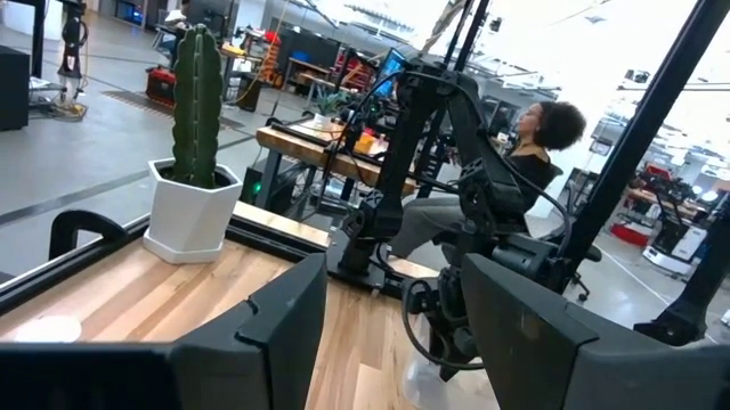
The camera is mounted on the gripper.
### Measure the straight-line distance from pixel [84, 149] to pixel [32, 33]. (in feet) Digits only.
4.6

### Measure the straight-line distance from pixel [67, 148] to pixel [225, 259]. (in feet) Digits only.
10.4

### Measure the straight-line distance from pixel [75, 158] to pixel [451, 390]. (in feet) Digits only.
11.0

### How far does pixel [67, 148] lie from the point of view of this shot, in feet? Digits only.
9.6

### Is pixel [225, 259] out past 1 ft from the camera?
Yep.

